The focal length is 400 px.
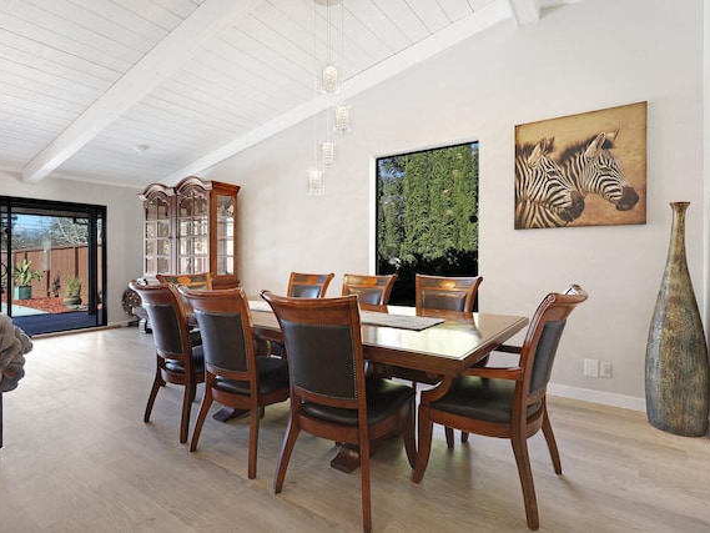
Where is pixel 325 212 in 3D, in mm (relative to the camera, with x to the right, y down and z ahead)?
(-335, -602, 4434)

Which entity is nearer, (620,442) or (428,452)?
(428,452)

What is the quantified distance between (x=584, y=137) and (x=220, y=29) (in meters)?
2.78

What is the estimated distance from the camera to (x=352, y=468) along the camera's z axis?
79.4 inches

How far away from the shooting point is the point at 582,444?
7.58 feet

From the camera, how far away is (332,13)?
10.2ft

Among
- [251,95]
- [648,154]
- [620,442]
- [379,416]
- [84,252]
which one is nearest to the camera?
[379,416]

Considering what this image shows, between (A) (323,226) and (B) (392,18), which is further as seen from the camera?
(A) (323,226)

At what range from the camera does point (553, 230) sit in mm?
3128

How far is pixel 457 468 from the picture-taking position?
204 cm

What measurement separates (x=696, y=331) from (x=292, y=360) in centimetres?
243

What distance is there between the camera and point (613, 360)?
2.93 m

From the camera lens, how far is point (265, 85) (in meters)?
3.98

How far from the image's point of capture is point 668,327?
8.01ft

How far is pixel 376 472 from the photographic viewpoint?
2.01 meters

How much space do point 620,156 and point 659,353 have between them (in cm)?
138

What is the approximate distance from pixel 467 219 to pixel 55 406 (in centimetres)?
369

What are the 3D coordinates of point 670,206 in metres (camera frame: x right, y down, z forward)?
(2.09, -0.40, 2.61)

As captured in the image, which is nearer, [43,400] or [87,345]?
[43,400]

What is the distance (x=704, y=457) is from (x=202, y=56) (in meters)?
4.53

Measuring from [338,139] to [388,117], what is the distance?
0.65 m

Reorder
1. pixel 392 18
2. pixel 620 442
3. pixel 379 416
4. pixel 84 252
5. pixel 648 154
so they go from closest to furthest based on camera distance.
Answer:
pixel 379 416 → pixel 620 442 → pixel 648 154 → pixel 392 18 → pixel 84 252

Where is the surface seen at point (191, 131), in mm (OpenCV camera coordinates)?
(-1934, -1595, 4683)
